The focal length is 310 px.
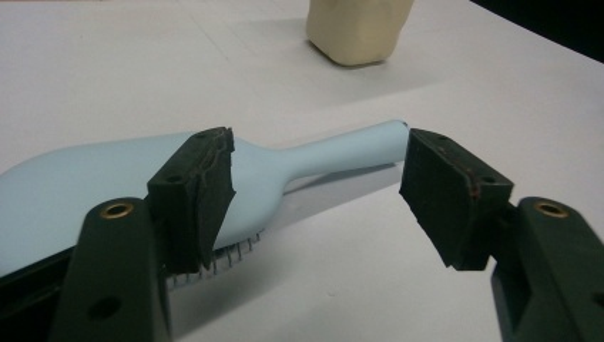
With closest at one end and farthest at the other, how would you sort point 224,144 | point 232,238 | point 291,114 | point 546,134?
point 224,144 → point 232,238 → point 291,114 → point 546,134

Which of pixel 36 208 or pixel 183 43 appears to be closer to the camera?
pixel 36 208

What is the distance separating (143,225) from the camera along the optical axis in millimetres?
68

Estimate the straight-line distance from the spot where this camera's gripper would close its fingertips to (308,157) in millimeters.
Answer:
71

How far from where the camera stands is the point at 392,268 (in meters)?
0.170

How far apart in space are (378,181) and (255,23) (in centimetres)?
25.4

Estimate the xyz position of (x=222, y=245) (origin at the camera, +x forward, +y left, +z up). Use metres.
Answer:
(0.135, 0.035, -0.032)

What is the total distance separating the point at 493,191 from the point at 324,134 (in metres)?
0.172

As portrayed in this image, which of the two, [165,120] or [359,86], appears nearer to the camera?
[165,120]

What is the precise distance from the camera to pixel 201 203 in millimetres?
81

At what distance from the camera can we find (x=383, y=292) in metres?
0.159

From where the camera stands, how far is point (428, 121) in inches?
10.91

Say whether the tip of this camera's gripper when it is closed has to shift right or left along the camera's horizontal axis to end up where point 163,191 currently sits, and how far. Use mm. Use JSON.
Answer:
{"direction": "left", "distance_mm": 38}

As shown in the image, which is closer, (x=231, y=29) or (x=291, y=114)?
(x=291, y=114)

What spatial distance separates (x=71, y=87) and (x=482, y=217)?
275 millimetres

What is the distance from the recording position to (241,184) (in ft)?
0.476

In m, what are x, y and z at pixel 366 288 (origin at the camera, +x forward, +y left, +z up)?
(0.159, -0.033, -0.061)

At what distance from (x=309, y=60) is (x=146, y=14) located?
185 millimetres

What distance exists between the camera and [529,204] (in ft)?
0.241

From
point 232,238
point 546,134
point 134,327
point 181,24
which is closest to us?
point 134,327

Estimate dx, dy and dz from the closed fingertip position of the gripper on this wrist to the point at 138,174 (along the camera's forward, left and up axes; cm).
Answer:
(2.4, 7.5, -0.6)

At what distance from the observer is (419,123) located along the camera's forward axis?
274 millimetres

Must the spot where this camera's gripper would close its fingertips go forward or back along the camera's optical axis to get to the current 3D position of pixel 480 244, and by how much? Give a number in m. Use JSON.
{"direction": "back", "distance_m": 0.028}

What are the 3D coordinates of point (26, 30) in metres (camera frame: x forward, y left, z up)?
(0.271, 0.243, 0.124)

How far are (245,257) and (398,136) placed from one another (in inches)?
4.92

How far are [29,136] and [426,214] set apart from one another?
0.233 metres

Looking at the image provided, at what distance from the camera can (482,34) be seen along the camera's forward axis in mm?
470
